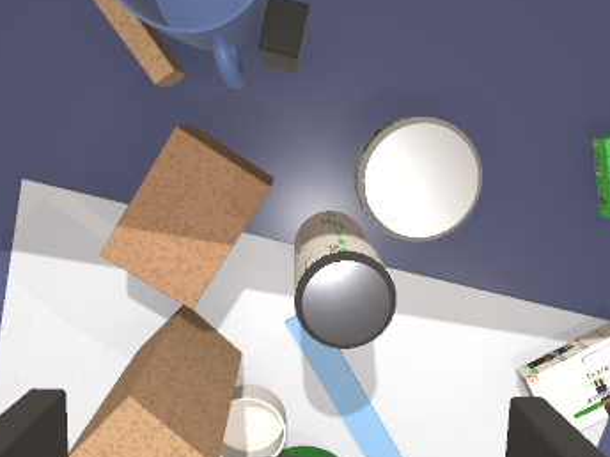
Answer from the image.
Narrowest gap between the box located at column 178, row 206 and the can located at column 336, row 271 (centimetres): 3 cm
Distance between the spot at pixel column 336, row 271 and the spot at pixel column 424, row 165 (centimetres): 13 cm
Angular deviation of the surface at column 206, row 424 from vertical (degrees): 0°
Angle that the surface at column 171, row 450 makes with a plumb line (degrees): 90°
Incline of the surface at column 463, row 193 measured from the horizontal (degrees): 1°
